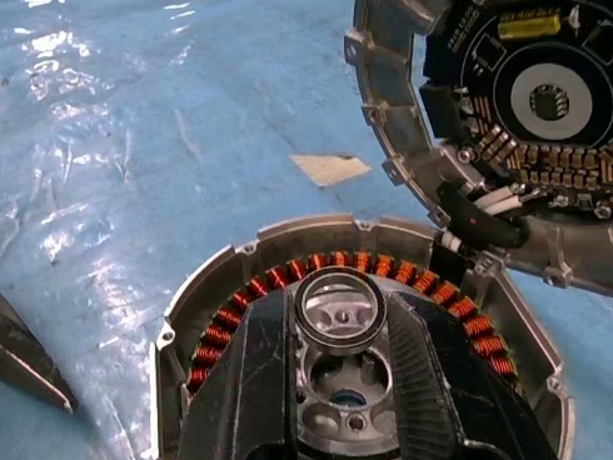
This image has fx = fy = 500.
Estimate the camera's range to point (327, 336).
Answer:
9.9 centimetres
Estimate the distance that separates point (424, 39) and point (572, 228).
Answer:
5.2 centimetres
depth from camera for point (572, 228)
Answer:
10.6 centimetres
